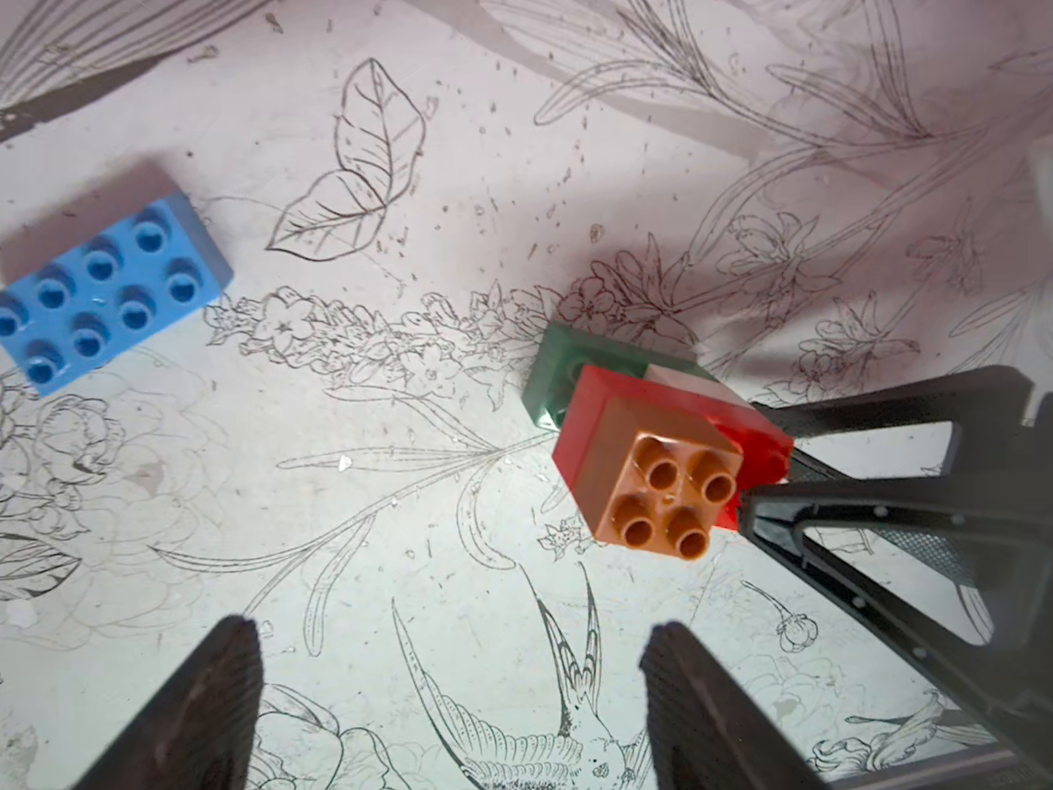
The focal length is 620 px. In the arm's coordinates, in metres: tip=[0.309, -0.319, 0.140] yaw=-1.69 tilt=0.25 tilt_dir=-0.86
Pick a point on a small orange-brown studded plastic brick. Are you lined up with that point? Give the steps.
Small orange-brown studded plastic brick: pixel (649, 485)
Spot straight below the gripper: (396, 346)
Error right in the image ~ 0.058 m
Error up in the image ~ -0.009 m
Image right, in the arm's axes = (cos(yaw), sin(yaw)) = (cos(-1.69), sin(-1.69)) = (-0.119, -0.993)
Image up, in the arm's axes = (-sin(yaw), cos(yaw)) = (0.993, -0.119)
Move = error right * image right + error up * image up = 0.058 * (-0.119, -0.993) + (-0.009) * (0.993, -0.119) = (-0.016, -0.057) m
New position = tip + move = (0.309, -0.319) + (-0.016, -0.057) = (0.293, -0.376) m
Length of the move = sqrt((-0.016)**2 + (-0.057)**2) = 0.059 m
Lined up (within 0.02 m)? 0.059 >= 0.02, so no
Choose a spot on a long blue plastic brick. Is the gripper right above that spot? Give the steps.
Long blue plastic brick: pixel (151, 270)
Spot straight below the gripper: (396, 346)
Error right in the image ~ -0.071 m
Error up in the image ~ 0.033 m
Image right, in the arm's axes = (cos(yaw), sin(yaw)) = (cos(-1.69), sin(-1.69)) = (-0.119, -0.993)
Image up, in the arm's axes = (-sin(yaw), cos(yaw)) = (0.993, -0.119)
Move = error right * image right + error up * image up = -0.071 * (-0.119, -0.993) + 0.033 * (0.993, -0.119) = (0.041, 0.067) m
New position = tip + move = (0.309, -0.319) + (0.041, 0.067) = (0.350, -0.252) m
Length of the move = sqrt(0.041**2 + 0.067**2) = 0.079 m
Lined up (within 0.02 m)? 0.079 >= 0.02, so no
